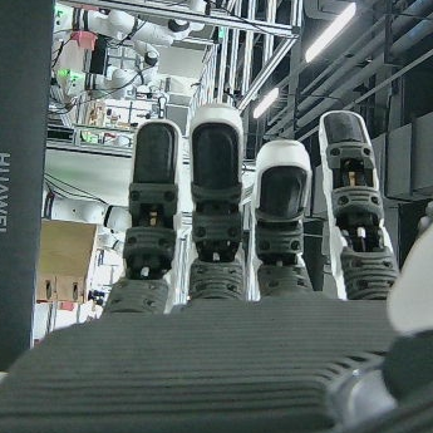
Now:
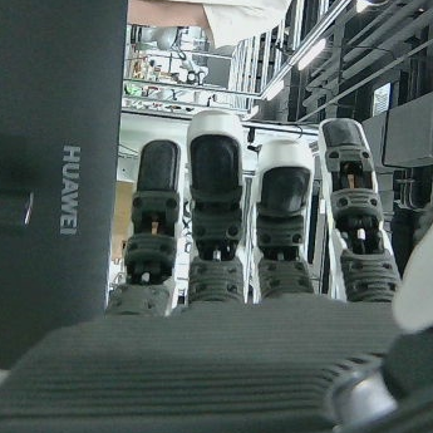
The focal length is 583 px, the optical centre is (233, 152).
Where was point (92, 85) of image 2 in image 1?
[20, 98]
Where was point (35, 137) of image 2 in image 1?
out of view
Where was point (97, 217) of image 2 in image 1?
[25, 217]
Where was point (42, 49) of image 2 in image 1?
out of view
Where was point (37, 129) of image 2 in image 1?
out of view
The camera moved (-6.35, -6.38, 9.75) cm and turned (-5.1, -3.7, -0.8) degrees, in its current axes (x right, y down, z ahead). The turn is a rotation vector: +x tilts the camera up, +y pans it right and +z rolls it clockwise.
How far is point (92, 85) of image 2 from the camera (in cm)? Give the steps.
Same point in image 1: (20, 98)
Lens distortion: small
With the camera's turn undone = (20, 98) rotated by (5.1, 3.7, 0.8) degrees = (61, 44)
Disparity in y = 44 − 85 = -41 px
Pixels from centre = 44 − 152 = -108 px
Depth = (focal length × move down − pixels from centre × move ahead) ÷ disparity = (583 × (-6.38) − (-108) × 9.75) ÷ (-41) = (-3719.54 − (-1053)) ÷ (-41) = -2666.54 ÷ (-41) = 65.0 cm
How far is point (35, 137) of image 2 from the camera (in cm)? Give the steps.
Same point in image 1: out of view, so can't triangulate
Depth by eye ≈ 64.9 cm
